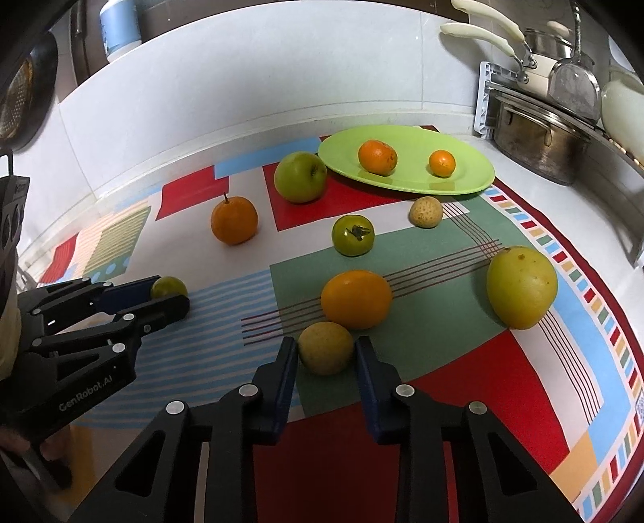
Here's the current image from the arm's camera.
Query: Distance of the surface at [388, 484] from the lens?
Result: 0.081m
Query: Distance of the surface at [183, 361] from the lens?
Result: 0.132m
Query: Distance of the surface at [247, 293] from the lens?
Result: 0.164m
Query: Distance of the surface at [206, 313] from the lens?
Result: 0.155m
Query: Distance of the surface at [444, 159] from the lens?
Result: 0.223m
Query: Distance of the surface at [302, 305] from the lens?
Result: 0.153m
